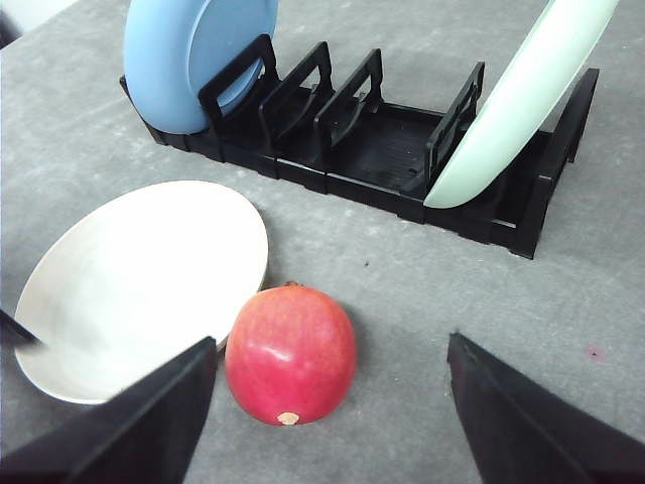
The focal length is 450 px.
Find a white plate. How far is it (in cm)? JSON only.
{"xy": [132, 273], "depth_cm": 39.1}
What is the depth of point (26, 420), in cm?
32.2
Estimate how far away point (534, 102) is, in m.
0.219
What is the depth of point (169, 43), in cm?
34.1
